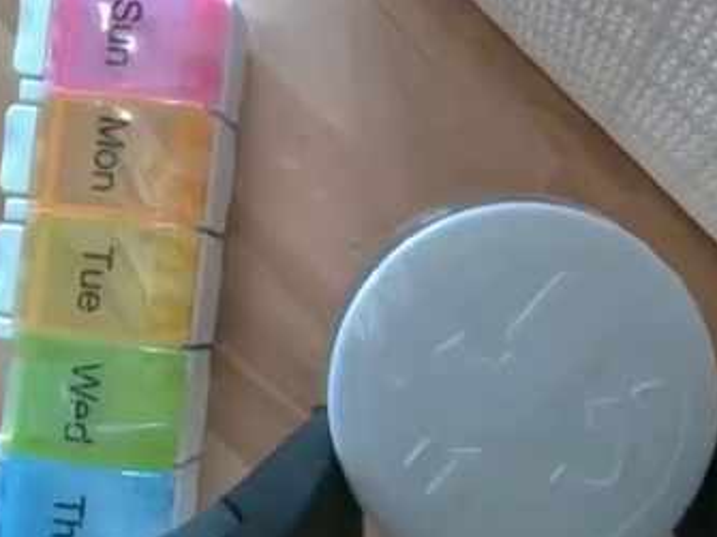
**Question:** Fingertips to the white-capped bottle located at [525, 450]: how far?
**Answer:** 0.025 m.

